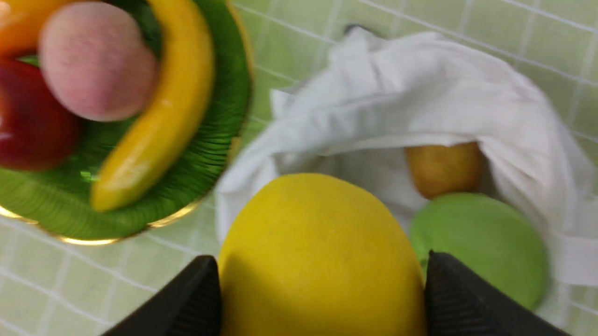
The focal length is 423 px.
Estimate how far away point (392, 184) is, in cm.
30.0
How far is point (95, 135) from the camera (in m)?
0.304
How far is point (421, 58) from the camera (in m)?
0.233
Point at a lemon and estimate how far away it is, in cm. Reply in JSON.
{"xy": [323, 256], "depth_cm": 10.5}
